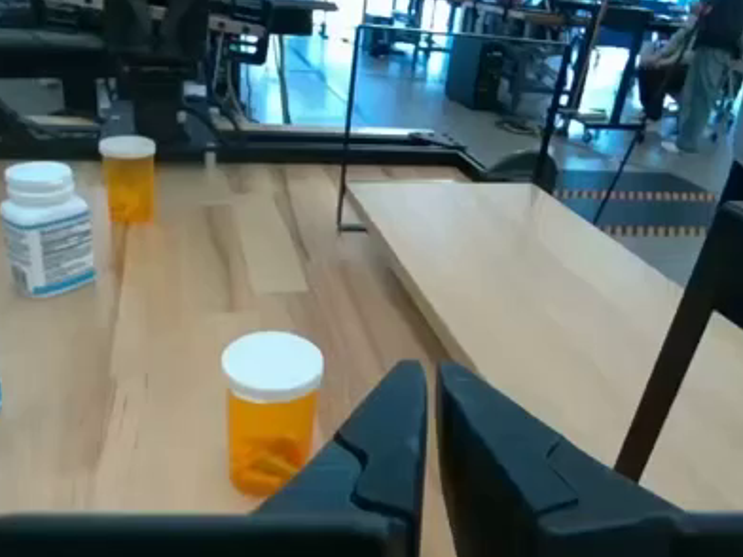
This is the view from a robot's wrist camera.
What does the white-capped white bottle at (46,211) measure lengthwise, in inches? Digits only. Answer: 3.5
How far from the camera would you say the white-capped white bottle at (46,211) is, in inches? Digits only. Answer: 15.6
